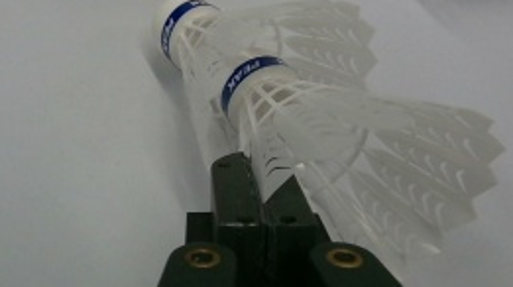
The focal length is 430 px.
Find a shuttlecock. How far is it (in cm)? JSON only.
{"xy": [285, 105], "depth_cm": 10.1}
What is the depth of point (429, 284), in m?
0.12
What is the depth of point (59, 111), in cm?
15.7
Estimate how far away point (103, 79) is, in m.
0.17
